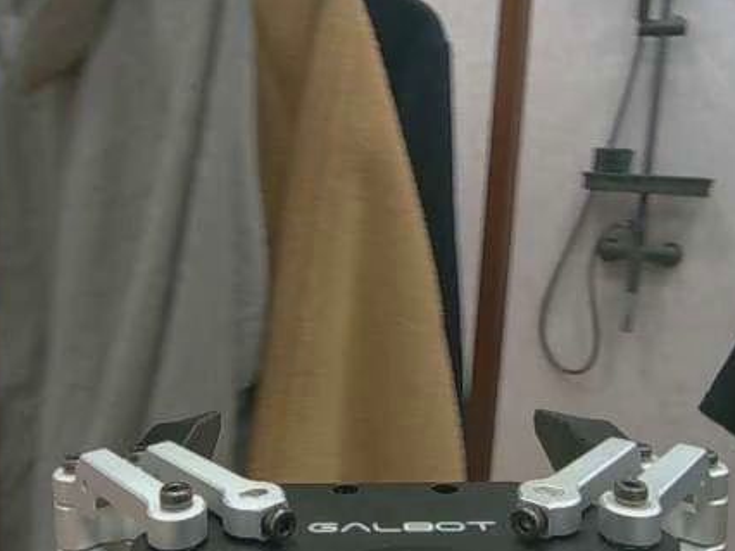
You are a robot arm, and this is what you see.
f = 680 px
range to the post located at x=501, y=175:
997 millimetres
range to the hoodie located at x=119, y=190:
423 millimetres
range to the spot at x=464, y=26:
1832 millimetres
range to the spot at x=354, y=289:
419 millimetres
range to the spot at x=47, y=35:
419 millimetres
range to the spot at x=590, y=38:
1707 millimetres
